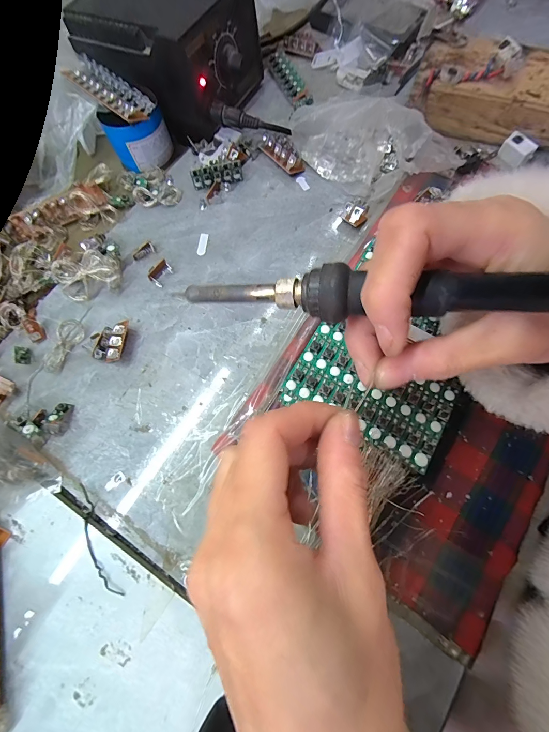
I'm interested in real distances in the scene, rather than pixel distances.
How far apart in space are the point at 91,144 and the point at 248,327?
0.880ft

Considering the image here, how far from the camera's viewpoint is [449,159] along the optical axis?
26.7 centimetres

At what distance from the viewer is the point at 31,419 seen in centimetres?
23.2

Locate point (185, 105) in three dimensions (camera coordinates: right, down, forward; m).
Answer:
(-0.082, -0.240, 0.288)

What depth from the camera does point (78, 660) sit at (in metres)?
0.189

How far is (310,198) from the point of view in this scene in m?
0.296

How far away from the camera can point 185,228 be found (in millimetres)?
289

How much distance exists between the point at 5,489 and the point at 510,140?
499 mm

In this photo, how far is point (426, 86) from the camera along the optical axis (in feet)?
0.927

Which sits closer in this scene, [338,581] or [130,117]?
[338,581]

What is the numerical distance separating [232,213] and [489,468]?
0.295 metres

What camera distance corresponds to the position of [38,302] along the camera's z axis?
27.3 centimetres

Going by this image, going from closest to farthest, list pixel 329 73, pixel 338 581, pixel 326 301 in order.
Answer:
pixel 338 581 < pixel 326 301 < pixel 329 73

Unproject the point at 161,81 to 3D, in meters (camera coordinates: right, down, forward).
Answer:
(-0.101, -0.253, 0.278)

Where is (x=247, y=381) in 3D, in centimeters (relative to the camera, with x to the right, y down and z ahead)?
(-2.1, 1.2, 24.4)

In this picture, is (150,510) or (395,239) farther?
(150,510)

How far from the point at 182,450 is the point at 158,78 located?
12.67 inches

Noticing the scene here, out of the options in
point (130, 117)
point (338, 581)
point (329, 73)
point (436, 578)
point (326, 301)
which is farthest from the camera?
point (329, 73)

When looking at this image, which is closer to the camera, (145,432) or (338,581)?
(338,581)

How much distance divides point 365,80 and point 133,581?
501mm

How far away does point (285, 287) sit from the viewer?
127 millimetres

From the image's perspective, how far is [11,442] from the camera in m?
0.222

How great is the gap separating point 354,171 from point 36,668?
1.458ft
